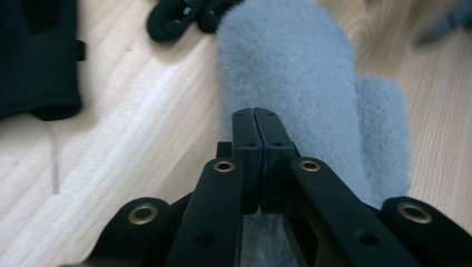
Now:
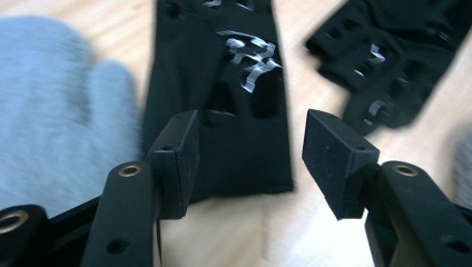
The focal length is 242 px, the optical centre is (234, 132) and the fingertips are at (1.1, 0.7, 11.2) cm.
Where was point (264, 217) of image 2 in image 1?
[54, 147]
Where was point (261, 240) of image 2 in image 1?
[51, 174]
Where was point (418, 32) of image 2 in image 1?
out of view
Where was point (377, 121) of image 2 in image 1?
[189, 21]
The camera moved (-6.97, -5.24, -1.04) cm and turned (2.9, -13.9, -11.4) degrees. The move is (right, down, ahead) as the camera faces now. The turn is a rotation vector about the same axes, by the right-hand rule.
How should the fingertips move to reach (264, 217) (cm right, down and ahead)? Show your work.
Match in image 1: (54, 147)
Lens distortion: small
With the camera's turn undone = (54, 147) rotated by (-2.9, 13.9, 11.4) degrees = (132, 131)
Parallax in x = 132 − 264 = -132 px
Pixels from centre = 132 − 234 = -102 px
Depth = (focal length × move right − pixels from centre × move ahead) / parallax = (242 × (-6.97) − (-102) × (-1.04)) / (-132) = (-1686.74 − 106.08) / (-132) = -1792.82 / (-132) = 13.6 cm
Right of the camera = (x − centre x) × depth / focal length = (264 − 234) × 13.6 / 242 = 1.7 cm
Down from the camera = (y − centre y) × depth / focal length = (217 − 132) × 13.6 / 242 = 4.8 cm
From the fingertips = (right, down, depth) − fingertips = (1.7, 4.8, 13.6) − (1.1, 0.7, 11.2) = (0.6, 4.1, 2.4) cm
Is that point where the fingertips would close? no
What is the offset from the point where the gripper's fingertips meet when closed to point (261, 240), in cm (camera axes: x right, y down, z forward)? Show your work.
Match in image 1: (51, 174)
Lens distortion: small
With the camera's turn undone = (51, 174) rotated by (-2.9, 13.9, 11.4) degrees = (124, 153)
Parallax in x = 124 − 261 = -137 px
Pixels from centre = 124 − 234 = -110 px
Depth = (focal length × move right − pixels from centre × move ahead) / parallax = (242 × (-6.97) − (-110) × (-1.04)) / (-137) = (-1686.74 − 114.4) / (-137) = -1801.14 / (-137) = 13.1 cm
Right of the camera = (x − centre x) × depth / focal length = (261 − 234) × 13.1 / 242 = 1.5 cm
Down from the camera = (y − centre y) × depth / focal length = (240 − 132) × 13.1 / 242 = 5.8 cm
From the fingertips = (right, down, depth) − fingertips = (1.5, 5.8, 13.1) − (1.1, 0.7, 11.2) = (0.4, 5.1, 1.9) cm
Is that point where the fingertips would close? no
